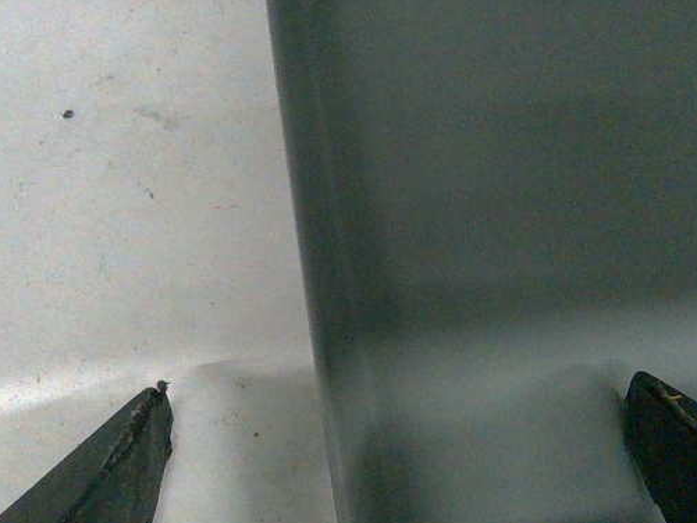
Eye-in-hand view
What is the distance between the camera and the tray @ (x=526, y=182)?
About 12.6 centimeters.
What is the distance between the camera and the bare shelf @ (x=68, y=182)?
About 12.4 centimeters.
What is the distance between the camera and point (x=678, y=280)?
About 11.7 centimeters.
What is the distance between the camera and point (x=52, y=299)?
About 11.3 centimeters.
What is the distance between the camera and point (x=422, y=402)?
About 10.4 centimeters.
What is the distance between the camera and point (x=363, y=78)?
About 13.5 centimeters.
